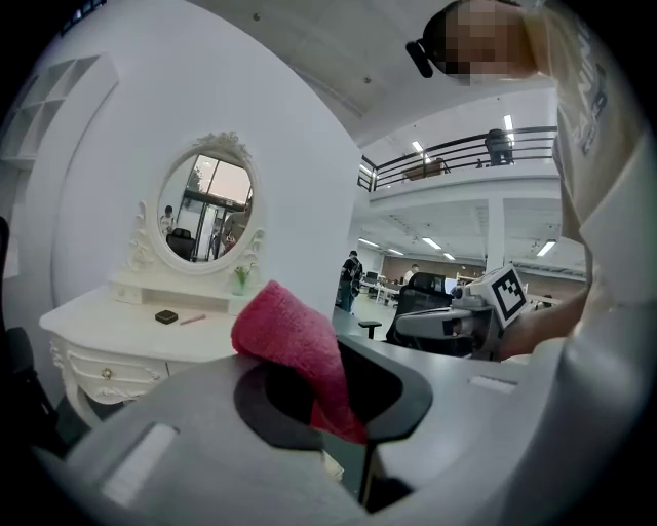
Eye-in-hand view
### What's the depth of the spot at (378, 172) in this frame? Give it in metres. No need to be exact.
3.74 metres

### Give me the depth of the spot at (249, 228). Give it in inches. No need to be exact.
29 inches

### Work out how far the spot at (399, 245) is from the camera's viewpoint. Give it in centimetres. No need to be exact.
529 centimetres

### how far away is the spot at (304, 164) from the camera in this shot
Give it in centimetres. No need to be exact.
90 centimetres

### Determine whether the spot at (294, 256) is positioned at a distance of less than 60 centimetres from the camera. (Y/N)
N

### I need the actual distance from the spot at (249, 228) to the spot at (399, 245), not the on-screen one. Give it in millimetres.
5479 millimetres

